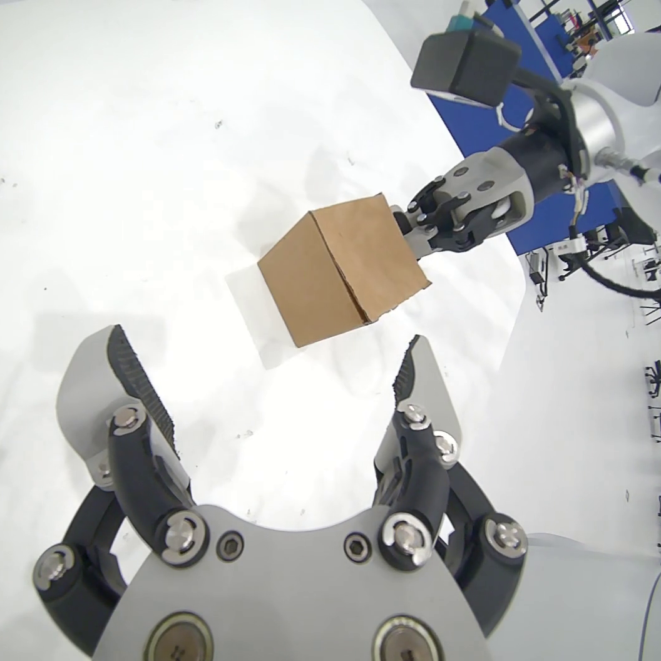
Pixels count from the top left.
Q1. Teleop here, how wide is the brown carton at <343, 265> so I can set the jaws (millimeters)? A rough figure will do. Reply in plain English.
A1. The brown carton at <343, 265>: about 112 millimetres.

Q2. camera to the brown carton at <343, 265> distance pls
(Unit: millimeters) A rough figure will do. Reply in plain English.
A2. It's 199 millimetres away.

